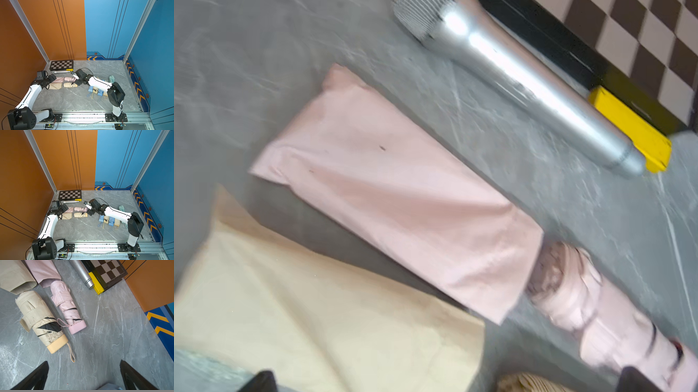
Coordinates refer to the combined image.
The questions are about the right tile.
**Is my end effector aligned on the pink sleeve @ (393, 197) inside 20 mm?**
no

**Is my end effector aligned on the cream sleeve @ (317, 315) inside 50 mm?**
no

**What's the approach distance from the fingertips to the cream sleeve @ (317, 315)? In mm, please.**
73 mm

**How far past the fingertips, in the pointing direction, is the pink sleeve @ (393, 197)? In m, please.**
0.137 m

